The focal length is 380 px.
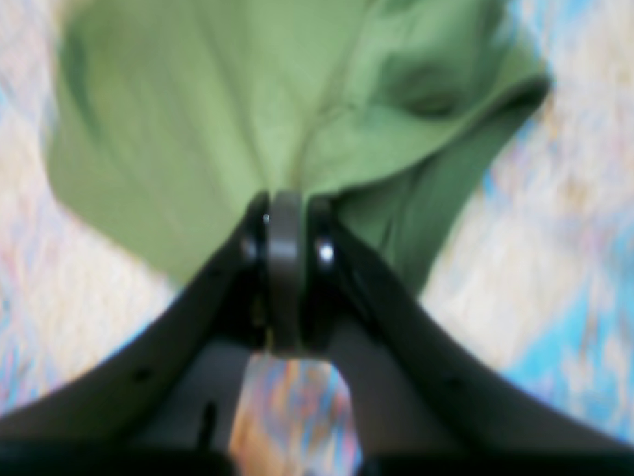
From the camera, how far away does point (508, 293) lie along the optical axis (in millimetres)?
200

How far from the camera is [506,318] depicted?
19.7 centimetres

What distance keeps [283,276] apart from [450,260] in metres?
0.139

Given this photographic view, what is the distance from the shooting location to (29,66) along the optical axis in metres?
0.362

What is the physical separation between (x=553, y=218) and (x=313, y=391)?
6.27 inches

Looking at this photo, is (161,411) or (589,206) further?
(589,206)

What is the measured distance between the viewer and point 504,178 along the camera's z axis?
213mm

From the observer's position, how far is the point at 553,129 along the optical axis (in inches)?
8.66

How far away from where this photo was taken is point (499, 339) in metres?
0.195

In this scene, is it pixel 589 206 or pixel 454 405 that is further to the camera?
pixel 589 206

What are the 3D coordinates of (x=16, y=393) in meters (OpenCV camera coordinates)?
(-0.213, 0.110, 0.251)

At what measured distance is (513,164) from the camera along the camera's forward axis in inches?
8.41

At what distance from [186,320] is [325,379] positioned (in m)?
0.156

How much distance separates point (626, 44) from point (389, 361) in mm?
266

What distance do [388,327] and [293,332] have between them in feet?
0.118

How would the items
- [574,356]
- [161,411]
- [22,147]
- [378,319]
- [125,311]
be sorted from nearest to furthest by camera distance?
[161,411] < [378,319] < [574,356] < [125,311] < [22,147]

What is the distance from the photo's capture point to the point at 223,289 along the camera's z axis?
0.258ft

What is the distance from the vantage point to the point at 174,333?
0.217ft

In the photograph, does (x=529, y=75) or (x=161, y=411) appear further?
(x=529, y=75)

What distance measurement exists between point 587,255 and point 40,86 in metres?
0.459

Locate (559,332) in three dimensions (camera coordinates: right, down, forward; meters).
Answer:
(0.118, 0.046, 0.190)

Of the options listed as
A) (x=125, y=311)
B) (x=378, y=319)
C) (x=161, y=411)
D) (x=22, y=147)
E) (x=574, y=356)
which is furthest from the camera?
(x=22, y=147)

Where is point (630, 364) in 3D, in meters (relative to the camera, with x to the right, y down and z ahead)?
(0.144, 0.058, 0.180)
